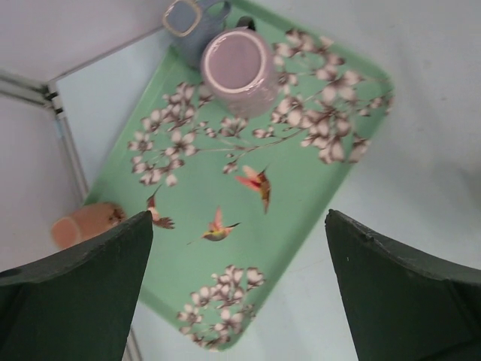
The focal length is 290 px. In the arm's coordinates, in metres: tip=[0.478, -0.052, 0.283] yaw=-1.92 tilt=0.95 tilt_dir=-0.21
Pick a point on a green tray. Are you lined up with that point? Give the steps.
Green tray: at (181, 146)
Spot straight below the gripper: (277, 205)
Error right in the image: about -0.139 m
Error up in the image: about 0.087 m
Image right, in the arm's axes = (cos(yaw), sin(yaw)) = (cos(-1.92), sin(-1.92)) = (-0.342, -0.940)
Image up, in the arm's axes = (-sin(yaw), cos(yaw)) = (0.940, -0.342)
Move = error right * image right + error up * image up = -0.139 * (-0.342, -0.940) + 0.087 * (0.940, -0.342) = (0.129, 0.101) m
Target = tip + move = (0.478, -0.052) + (0.129, 0.101) = (0.607, 0.049) m
Distance to move = sqrt(0.129^2 + 0.101^2) = 0.164 m
Lined up (within 0.02 m)? 0.164 >= 0.02, so no
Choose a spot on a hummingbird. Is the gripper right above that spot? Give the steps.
Hummingbird: at (256, 180)
Spot straight below the gripper: (277, 205)
Error right in the image: about -0.028 m
Error up in the image: about 0.034 m
Image right, in the arm's axes = (cos(yaw), sin(yaw)) = (cos(-1.92), sin(-1.92)) = (-0.342, -0.940)
Image up, in the arm's axes = (-sin(yaw), cos(yaw)) = (0.940, -0.342)
Move = error right * image right + error up * image up = -0.028 * (-0.342, -0.940) + 0.034 * (0.940, -0.342) = (0.042, 0.015) m
Target = tip + move = (0.478, -0.052) + (0.042, 0.015) = (0.520, -0.037) m
Distance to move = sqrt(0.042^2 + 0.015^2) = 0.045 m
Lined up (within 0.02 m)? 0.045 >= 0.02, so no
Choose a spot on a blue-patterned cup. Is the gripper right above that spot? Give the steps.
Blue-patterned cup: at (191, 25)
Spot straight below the gripper: (277, 205)
Error right in the image: about -0.088 m
Error up in the image: about 0.207 m
Image right, in the arm's axes = (cos(yaw), sin(yaw)) = (cos(-1.92), sin(-1.92)) = (-0.342, -0.940)
Image up, in the arm's axes = (-sin(yaw), cos(yaw)) = (0.940, -0.342)
Move = error right * image right + error up * image up = -0.088 * (-0.342, -0.940) + 0.207 * (0.940, -0.342) = (0.225, 0.012) m
Target = tip + move = (0.478, -0.052) + (0.225, 0.012) = (0.703, -0.040) m
Distance to move = sqrt(0.225^2 + 0.012^2) = 0.225 m
Lined up (within 0.02 m)? 0.225 >= 0.02, so no
